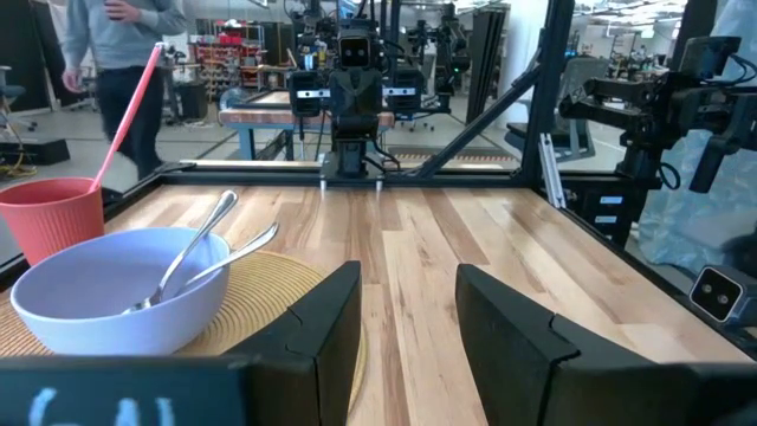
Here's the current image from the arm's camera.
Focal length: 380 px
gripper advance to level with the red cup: 9.4 inches.
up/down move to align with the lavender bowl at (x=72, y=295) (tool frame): Down 4.7 inches.
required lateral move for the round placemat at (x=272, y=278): Left.
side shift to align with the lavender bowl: Left 10.9 inches.
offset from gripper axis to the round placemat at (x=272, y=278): Left 5.4 inches / down 6.5 inches.
